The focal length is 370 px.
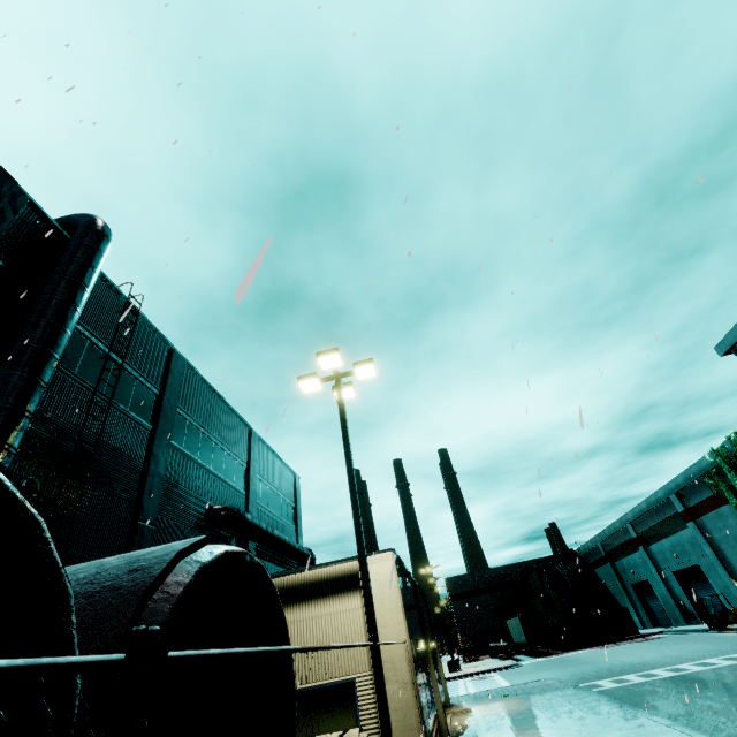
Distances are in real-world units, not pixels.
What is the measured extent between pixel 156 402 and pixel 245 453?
7.90m

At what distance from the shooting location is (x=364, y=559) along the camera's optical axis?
8320 mm

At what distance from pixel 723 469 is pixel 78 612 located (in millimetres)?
38948

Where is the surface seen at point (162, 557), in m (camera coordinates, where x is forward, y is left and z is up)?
(2.05, 1.14, -1.05)

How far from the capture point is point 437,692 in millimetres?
14156

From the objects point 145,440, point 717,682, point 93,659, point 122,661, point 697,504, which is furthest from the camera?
point 697,504

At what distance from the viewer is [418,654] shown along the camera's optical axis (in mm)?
12211

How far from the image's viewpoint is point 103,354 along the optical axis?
12.7m

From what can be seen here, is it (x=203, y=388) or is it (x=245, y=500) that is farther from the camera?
(x=245, y=500)

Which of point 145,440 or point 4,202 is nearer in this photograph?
point 4,202

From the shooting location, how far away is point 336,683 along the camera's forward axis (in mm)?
8812

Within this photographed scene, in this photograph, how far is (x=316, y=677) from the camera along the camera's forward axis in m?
8.90

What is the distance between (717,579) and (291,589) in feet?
132

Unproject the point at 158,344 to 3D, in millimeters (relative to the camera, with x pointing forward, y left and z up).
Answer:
(15773, 8996, 1010)

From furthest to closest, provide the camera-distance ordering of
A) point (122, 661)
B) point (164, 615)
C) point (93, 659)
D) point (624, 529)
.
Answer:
point (624, 529)
point (164, 615)
point (122, 661)
point (93, 659)

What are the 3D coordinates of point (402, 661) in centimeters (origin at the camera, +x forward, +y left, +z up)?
(859, -79, -683)

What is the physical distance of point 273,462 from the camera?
25.7 metres

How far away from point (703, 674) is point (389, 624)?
17816 millimetres

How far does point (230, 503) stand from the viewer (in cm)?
1853

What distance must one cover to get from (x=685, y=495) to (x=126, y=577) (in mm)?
44009

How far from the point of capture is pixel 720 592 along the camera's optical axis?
31641 mm

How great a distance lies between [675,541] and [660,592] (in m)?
9.17

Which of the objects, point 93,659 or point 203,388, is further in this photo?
point 203,388
